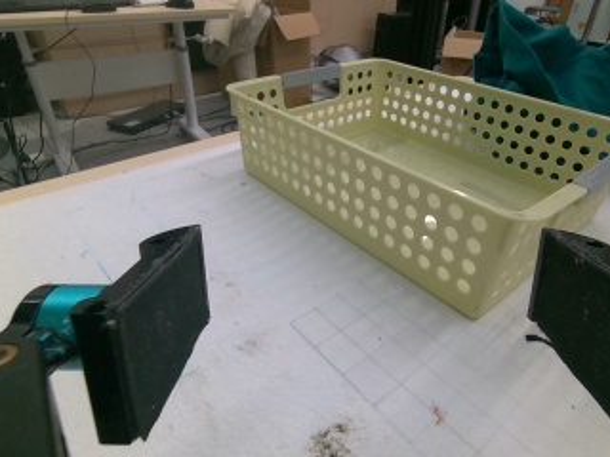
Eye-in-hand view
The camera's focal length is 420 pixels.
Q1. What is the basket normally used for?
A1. It is normally used for storing or carrying things.

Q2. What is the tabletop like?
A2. It is a white surface with some stains and faint grid lines.

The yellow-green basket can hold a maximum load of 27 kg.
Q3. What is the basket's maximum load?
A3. The basket's maximum load is 27 kg.

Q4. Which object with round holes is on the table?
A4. Basket

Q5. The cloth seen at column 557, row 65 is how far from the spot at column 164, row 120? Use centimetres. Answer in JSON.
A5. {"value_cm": 207.8}

